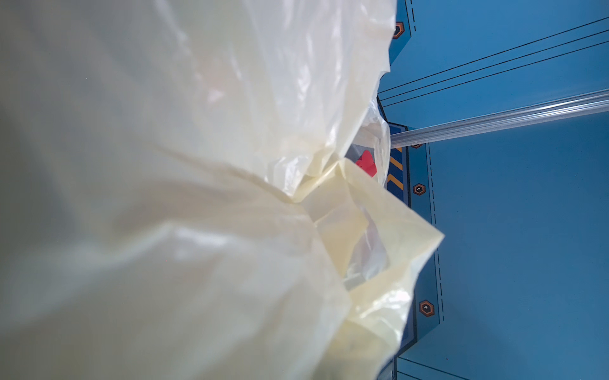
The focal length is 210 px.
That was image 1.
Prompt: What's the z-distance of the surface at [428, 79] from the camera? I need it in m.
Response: 0.680 metres

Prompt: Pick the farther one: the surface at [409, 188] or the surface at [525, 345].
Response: The surface at [409, 188]

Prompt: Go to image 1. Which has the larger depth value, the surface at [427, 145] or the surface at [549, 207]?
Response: The surface at [427, 145]

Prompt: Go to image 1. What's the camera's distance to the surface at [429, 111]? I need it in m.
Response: 0.798 metres

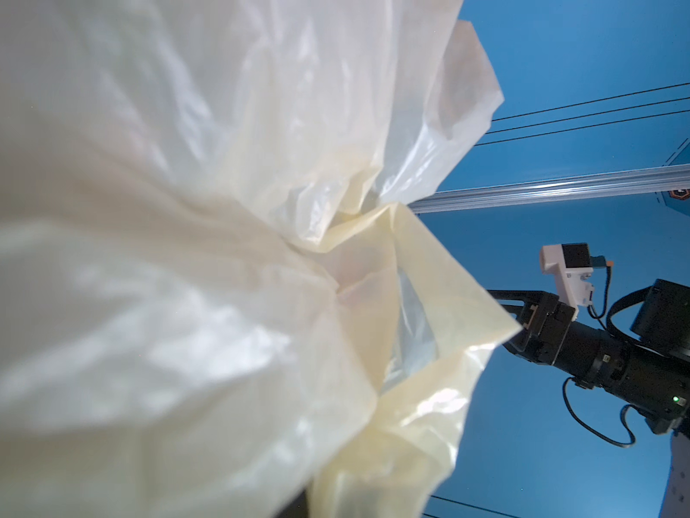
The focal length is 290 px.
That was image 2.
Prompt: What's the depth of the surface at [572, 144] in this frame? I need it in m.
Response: 0.764 metres

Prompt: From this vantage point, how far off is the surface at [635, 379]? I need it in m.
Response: 0.334 metres

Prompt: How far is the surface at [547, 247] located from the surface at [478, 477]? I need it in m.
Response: 0.589 metres

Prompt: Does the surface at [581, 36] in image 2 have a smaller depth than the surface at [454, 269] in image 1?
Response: Yes

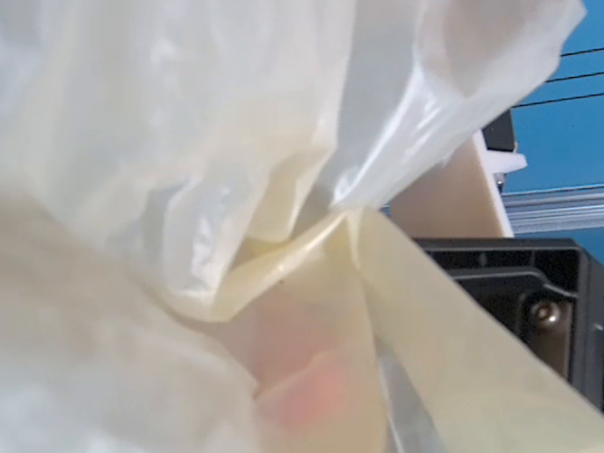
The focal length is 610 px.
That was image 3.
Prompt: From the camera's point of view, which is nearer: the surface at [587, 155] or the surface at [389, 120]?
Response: The surface at [389, 120]

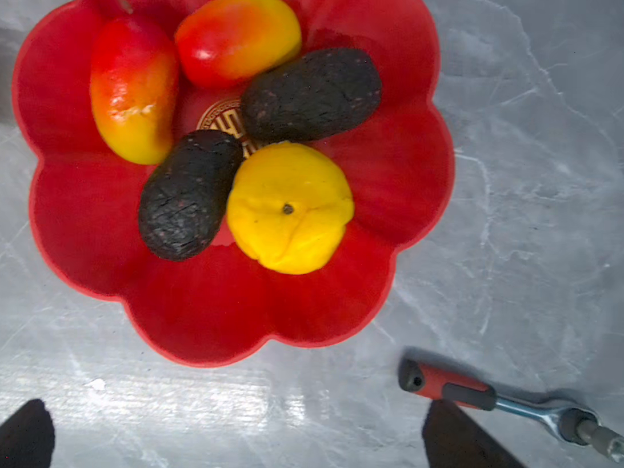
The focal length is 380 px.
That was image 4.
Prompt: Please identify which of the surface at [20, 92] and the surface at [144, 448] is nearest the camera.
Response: The surface at [20, 92]

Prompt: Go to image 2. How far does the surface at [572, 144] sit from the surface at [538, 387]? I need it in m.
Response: 0.560 metres

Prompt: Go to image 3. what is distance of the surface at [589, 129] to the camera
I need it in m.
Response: 0.884 metres

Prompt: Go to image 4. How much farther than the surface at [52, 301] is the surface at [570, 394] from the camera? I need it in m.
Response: 0.100 metres

